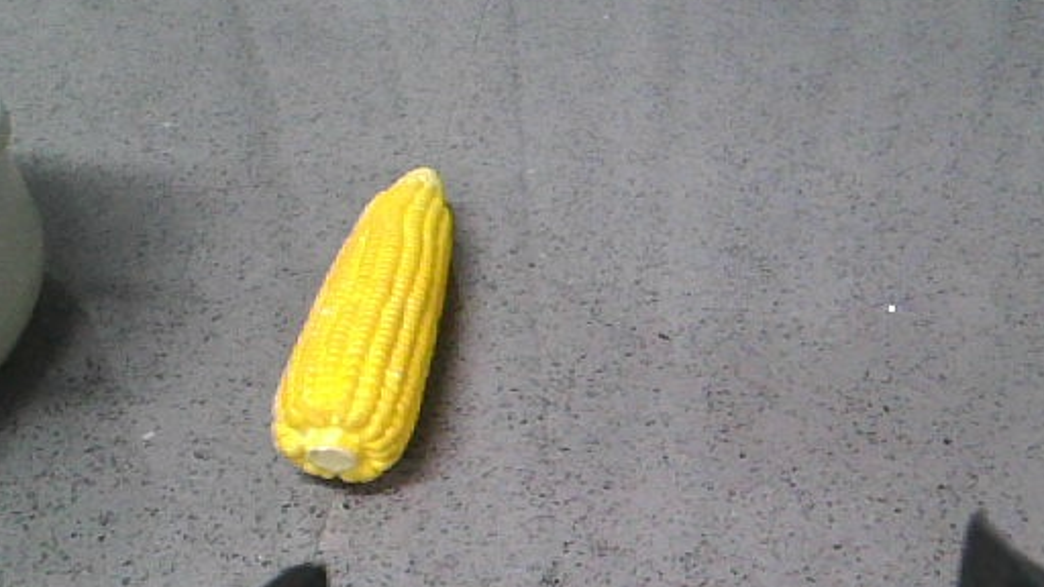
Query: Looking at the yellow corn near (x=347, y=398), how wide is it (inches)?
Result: about 1.9in
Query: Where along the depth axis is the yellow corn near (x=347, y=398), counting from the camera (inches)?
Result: about 14.0in
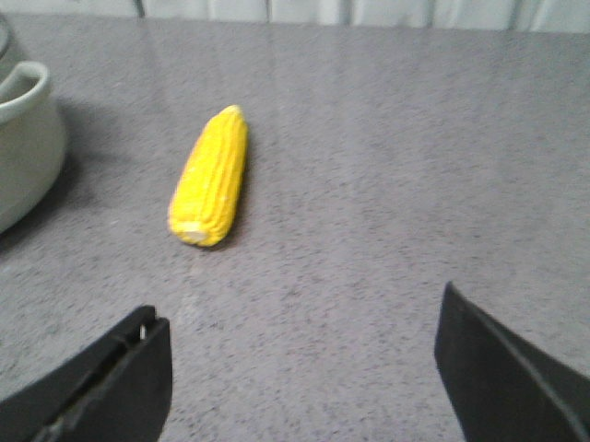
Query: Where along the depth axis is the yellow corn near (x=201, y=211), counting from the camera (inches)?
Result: about 14.0in
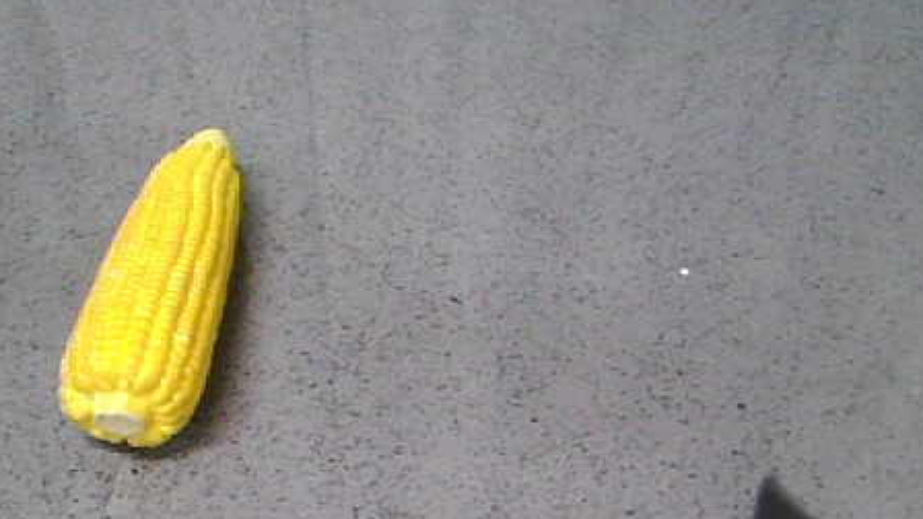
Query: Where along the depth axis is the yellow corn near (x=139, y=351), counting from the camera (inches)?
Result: about 14.0in
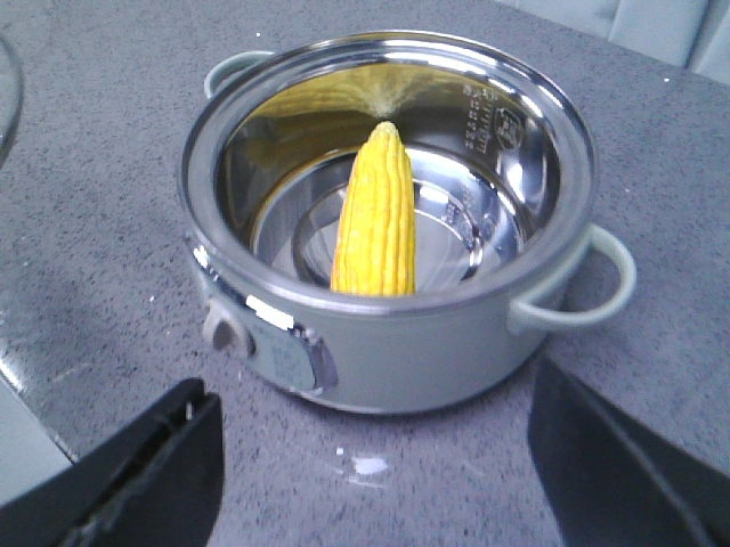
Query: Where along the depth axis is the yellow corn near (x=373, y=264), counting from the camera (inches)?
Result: about 12.7in
